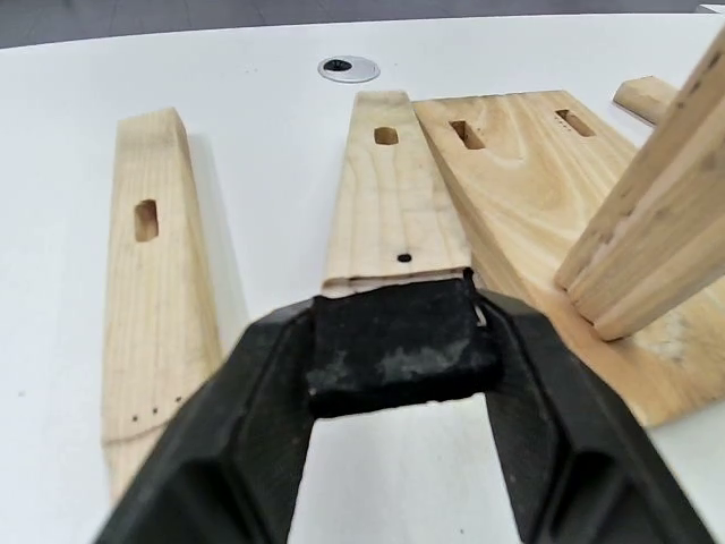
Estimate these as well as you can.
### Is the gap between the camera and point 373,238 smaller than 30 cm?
Yes.

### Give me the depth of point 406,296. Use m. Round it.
0.09 m.

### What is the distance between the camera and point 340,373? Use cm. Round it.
8 cm.

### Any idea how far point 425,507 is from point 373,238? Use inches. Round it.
4 in.

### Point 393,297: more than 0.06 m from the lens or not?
Yes.

